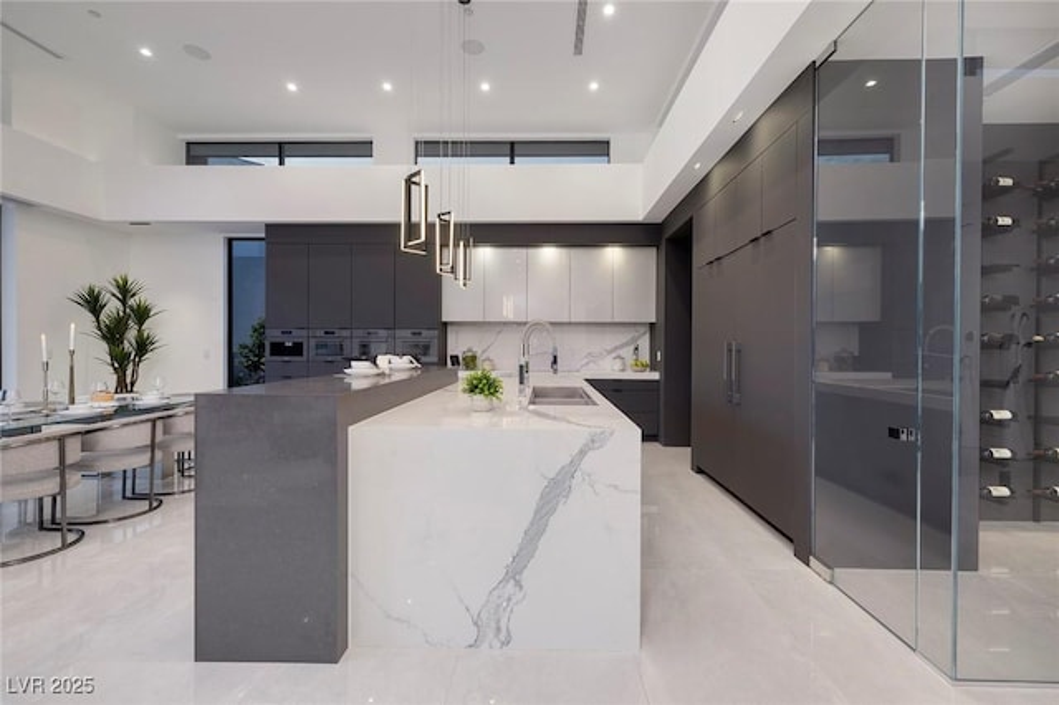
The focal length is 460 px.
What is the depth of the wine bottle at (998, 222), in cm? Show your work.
Edges: (982, 223), (1018, 223)
Physical size: about 19.9 cm
Size in the image = 1018 - 982 = 36 px
Distance from the camera = focal length * physical size / size in the image = 460 * 19.9 / 36 = 254.3 cm
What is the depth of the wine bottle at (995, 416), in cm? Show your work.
Edges: (980, 416), (1014, 415)
Physical size: about 18.6 cm
Size in the image = sqrt((1014 - 980)^2 + (416 - 415)^2) = 34 px
Distance from the camera = focal length * physical size / size in the image = 460 * 18.6 / 34 = 251.6 cm
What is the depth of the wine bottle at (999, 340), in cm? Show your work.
Edges: (980, 340), (1013, 340)
Physical size: about 17.7 cm
Size in the image = 1013 - 980 = 33 px
Distance from the camera = focal length * physical size / size in the image = 460 * 17.7 / 33 = 246.7 cm
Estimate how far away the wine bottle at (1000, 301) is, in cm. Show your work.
Edges: (980, 302), (1019, 302)
Physical size: about 21.1 cm
Size in the image = 1019 - 980 = 39 px
Distance from the camera = focal length * physical size / size in the image = 460 * 21.1 / 39 = 248.9 cm
